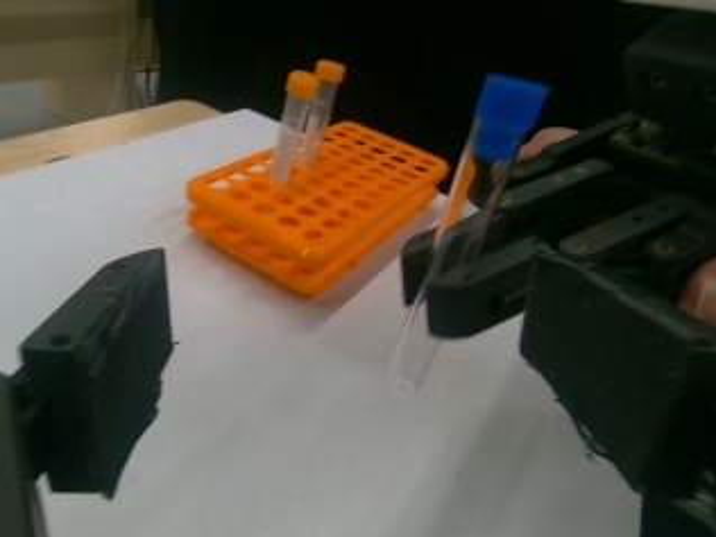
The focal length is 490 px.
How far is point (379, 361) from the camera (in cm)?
31.3
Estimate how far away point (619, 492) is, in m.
0.263
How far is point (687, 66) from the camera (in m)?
0.154
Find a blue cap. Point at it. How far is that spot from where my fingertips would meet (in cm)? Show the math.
Where the fingertips would meet: pixel (341, 299), depth ≈ 11.2 cm
Blue cap: pixel (510, 96), depth ≈ 12.3 cm
Ahead = object depth - fingertip depth = 12.3 - 11.2 = 1.1 cm
Right of the fingertips ≈ 4.4 cm
Down from the fingertips ≈ -5.1 cm
Straight-line distance = sqrt(ahead^2 + right^2 + down^2) = sqrt(1.1^2 + 4.4^2 + (-5.1)^2) = 6.8 cm
